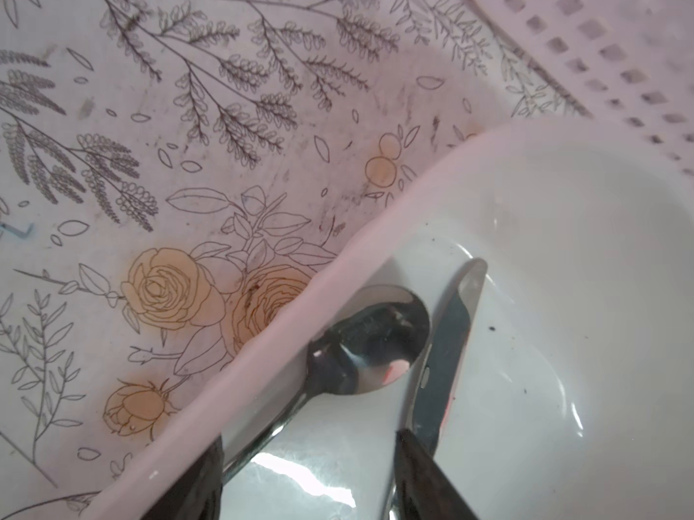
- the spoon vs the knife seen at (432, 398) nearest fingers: The spoon.
